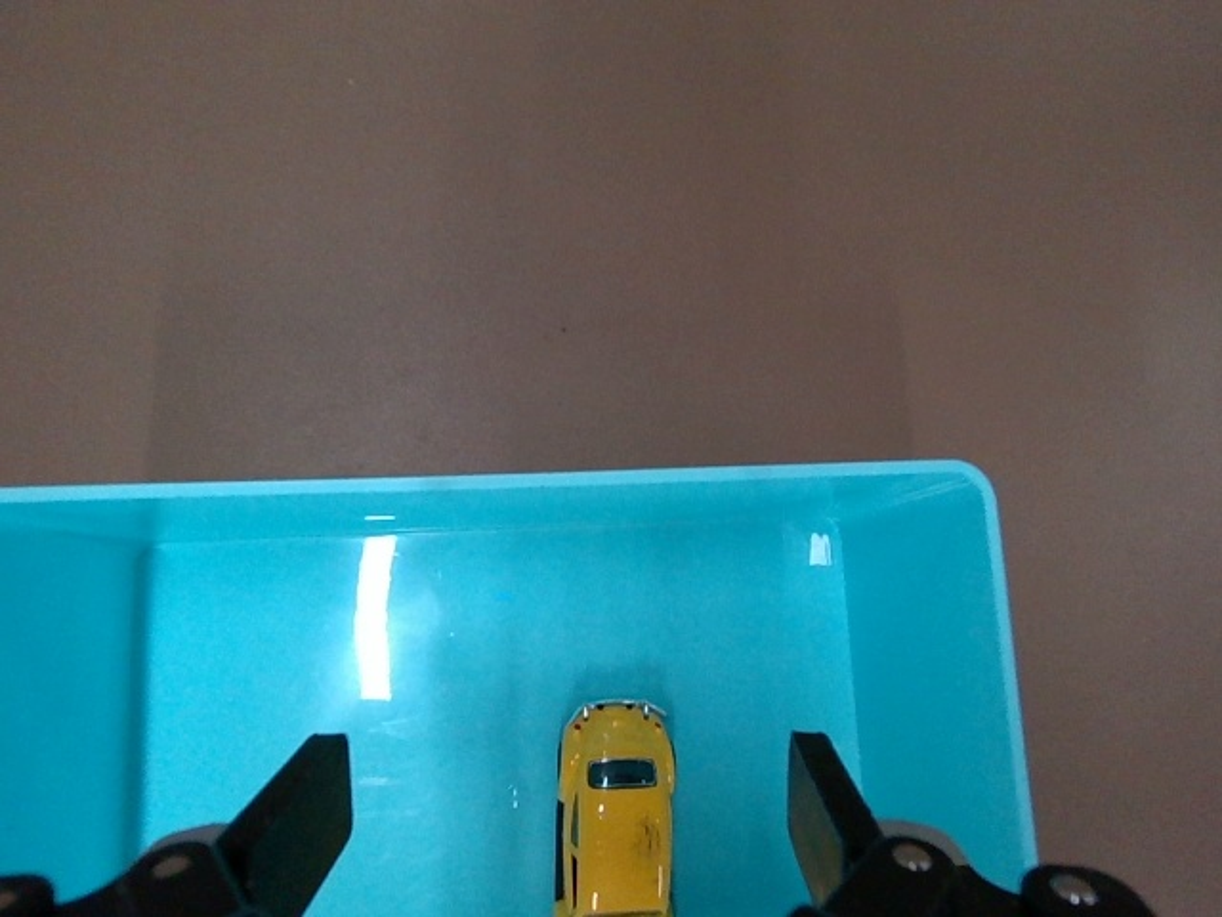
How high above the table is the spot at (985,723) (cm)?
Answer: 8.1 centimetres
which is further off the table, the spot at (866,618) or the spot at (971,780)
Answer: the spot at (971,780)
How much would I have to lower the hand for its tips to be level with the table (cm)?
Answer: 14.6 centimetres
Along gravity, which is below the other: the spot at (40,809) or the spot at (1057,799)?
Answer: the spot at (1057,799)
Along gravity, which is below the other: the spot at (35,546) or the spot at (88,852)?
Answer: the spot at (88,852)
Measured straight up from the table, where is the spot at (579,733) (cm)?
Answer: 2.8 centimetres
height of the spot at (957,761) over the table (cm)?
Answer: 6.3 centimetres
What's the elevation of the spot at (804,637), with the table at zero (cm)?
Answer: 0.0 centimetres
